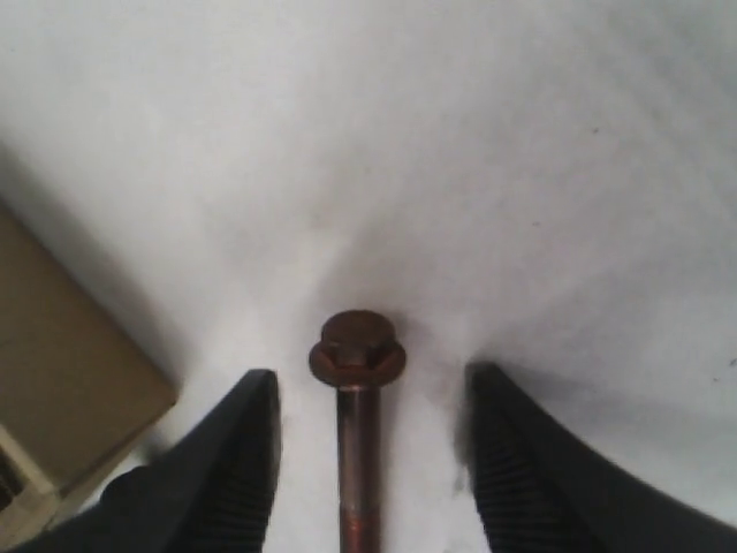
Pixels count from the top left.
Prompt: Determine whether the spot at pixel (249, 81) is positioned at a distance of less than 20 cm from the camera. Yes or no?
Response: Yes.

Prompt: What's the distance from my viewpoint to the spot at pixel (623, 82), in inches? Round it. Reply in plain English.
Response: The spot at pixel (623, 82) has a depth from the camera of 4 in.

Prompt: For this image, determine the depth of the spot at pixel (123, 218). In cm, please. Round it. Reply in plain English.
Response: Measured from the camera, the spot at pixel (123, 218) is 14 cm away.

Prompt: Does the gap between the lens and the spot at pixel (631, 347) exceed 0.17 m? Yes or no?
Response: No.

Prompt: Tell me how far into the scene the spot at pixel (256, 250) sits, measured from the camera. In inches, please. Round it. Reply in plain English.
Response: Relative to the camera, the spot at pixel (256, 250) sits at a depth of 5 in.

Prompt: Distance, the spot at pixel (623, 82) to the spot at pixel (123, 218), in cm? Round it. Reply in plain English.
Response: The direct distance between the spot at pixel (623, 82) and the spot at pixel (123, 218) works out to 11 cm.

